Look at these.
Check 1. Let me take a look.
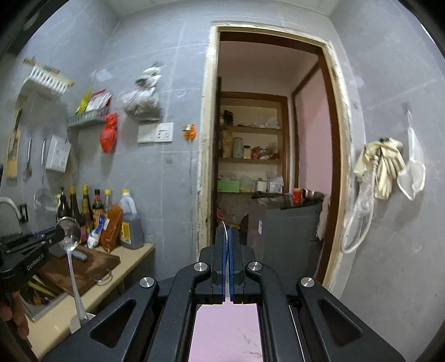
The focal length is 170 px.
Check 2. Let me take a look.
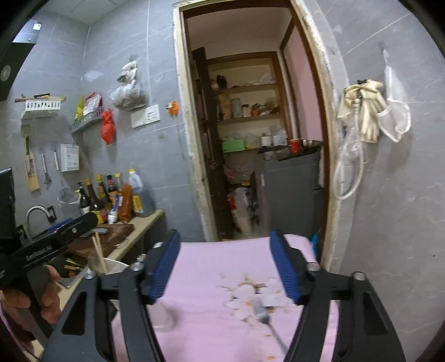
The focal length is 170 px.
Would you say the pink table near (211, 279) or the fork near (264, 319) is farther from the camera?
The pink table.
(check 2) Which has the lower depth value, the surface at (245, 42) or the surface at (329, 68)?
The surface at (329, 68).
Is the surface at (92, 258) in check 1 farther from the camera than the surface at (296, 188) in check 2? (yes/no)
No.
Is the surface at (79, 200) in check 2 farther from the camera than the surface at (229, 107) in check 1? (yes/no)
No.
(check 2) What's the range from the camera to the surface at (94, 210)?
2 ft.
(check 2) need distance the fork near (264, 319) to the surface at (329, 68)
3 ft.
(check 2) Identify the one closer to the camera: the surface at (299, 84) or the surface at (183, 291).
The surface at (183, 291).
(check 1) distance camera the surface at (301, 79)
5 ft.
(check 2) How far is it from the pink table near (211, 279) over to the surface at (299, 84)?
6 ft.
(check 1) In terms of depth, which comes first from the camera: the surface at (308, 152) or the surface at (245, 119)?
The surface at (308, 152).
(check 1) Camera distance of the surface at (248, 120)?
7 ft.
